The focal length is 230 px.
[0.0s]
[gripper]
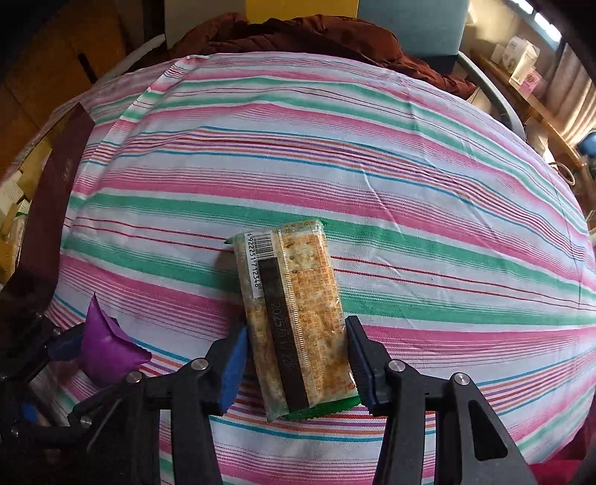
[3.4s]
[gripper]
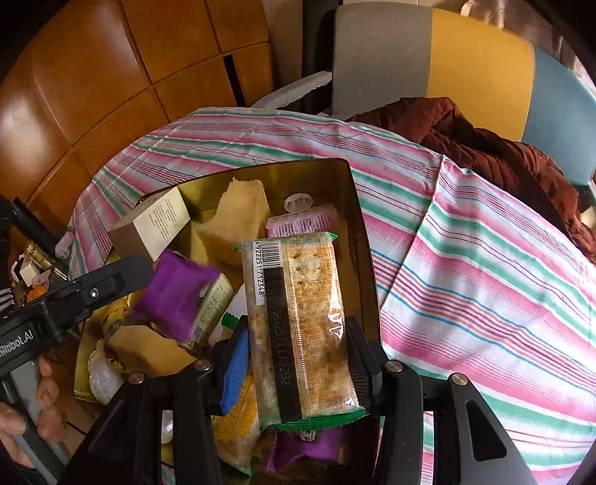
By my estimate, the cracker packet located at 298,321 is 11 cm from the camera.
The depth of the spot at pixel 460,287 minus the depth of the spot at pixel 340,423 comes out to 9 cm.
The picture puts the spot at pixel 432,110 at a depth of 33 cm.
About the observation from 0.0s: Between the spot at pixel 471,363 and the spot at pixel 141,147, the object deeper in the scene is the spot at pixel 141,147.
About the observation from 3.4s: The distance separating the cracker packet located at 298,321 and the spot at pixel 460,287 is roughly 17 cm.
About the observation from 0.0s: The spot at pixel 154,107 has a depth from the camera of 19 cm.
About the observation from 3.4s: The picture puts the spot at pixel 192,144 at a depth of 43 cm.
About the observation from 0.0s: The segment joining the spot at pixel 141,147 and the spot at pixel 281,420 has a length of 25 cm.
